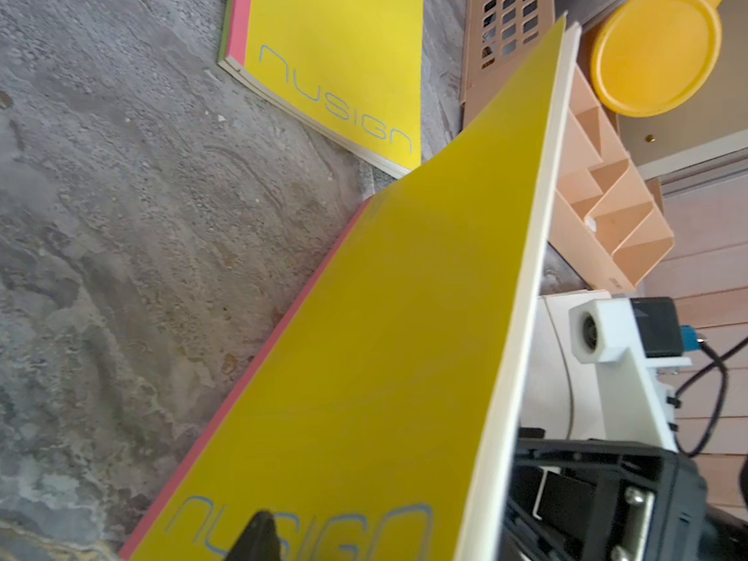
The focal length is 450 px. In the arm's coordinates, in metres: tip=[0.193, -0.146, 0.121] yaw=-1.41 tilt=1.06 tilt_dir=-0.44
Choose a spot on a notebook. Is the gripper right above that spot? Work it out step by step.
Notebook: at (323, 20)
Spot straight below the gripper: (227, 499)
Gap right in the picture: about 0.054 m
Gap up in the picture: about 0.245 m
Picture right, in the arm's axes = (cos(yaw), sin(yaw)) = (cos(-1.41), sin(-1.41)) = (0.160, -0.987)
Picture up, in the arm's axes = (-sin(yaw), cos(yaw)) = (0.987, 0.160)
Move = gap right * picture right + gap up * picture up = 0.054 * (0.160, -0.987) + 0.245 * (0.987, 0.160) = (0.250, -0.014) m
New position = tip + move = (0.193, -0.146) + (0.250, -0.014) = (0.443, -0.160) m
Distance to move = sqrt(0.250^2 + (-0.014)^2) = 0.250 m
Lined up (within 0.02 m)? 0.250 >= 0.02, so no
